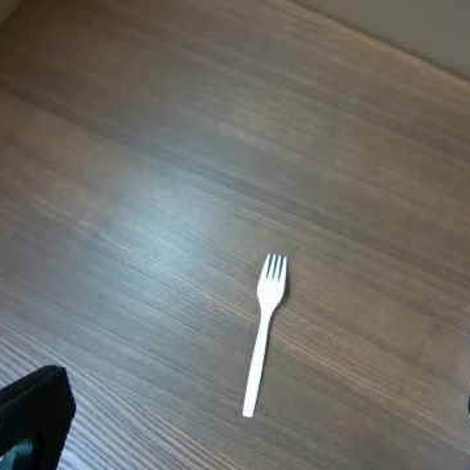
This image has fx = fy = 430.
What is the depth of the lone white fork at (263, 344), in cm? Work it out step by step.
True size ≈ 15.7 cm
Opposite edges: (255, 406), (275, 254)
Apparent size = √((275 - 255)² + (406 - 254)²) = 153 px
Distance = focal length × true size / apparent size = 430 × 15.7 / 153 = 44.1 cm
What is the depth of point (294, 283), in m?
0.459
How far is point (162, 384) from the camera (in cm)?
43.6
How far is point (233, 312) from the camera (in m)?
0.453
